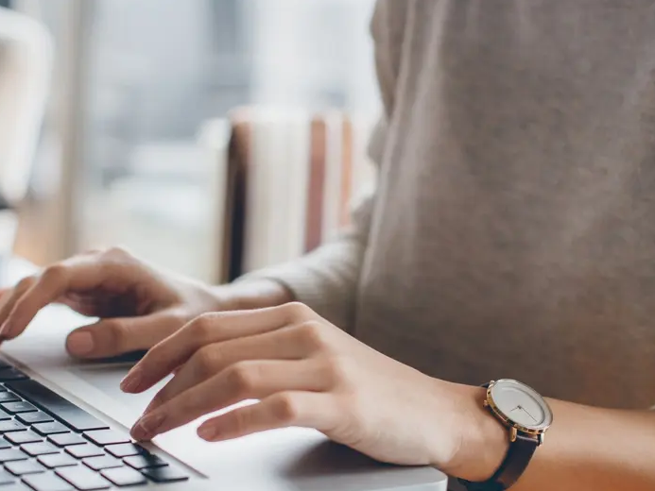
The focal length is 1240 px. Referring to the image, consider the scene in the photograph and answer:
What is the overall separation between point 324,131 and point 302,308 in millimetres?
969

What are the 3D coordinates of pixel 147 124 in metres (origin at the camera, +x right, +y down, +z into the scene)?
(-0.53, -0.36, 3.68)

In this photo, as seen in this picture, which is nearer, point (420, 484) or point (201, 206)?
point (420, 484)

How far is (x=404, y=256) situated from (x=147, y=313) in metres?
0.26

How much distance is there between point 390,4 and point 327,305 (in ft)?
0.93

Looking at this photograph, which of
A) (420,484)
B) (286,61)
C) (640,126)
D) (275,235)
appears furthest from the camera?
(286,61)

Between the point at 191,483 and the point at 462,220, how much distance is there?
0.52 meters

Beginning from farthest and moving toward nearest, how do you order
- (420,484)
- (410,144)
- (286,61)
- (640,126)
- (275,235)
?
(286,61) → (275,235) → (410,144) → (640,126) → (420,484)

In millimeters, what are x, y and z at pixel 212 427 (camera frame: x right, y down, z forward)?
(-53, 84, 567)

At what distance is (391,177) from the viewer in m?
1.11

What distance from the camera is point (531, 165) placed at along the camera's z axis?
0.99m

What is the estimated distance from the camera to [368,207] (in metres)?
1.19

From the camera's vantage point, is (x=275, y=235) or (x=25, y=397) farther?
(x=275, y=235)

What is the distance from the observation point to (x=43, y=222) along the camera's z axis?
3.69 meters

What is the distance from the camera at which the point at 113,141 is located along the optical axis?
144 inches

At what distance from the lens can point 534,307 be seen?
97 centimetres

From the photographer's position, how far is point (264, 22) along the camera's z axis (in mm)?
3495

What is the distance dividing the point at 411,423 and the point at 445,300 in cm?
43

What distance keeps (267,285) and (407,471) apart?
1.44 ft

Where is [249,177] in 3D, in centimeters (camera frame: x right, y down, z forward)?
(-10, -9, 155)

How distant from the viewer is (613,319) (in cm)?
93

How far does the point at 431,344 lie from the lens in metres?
1.03
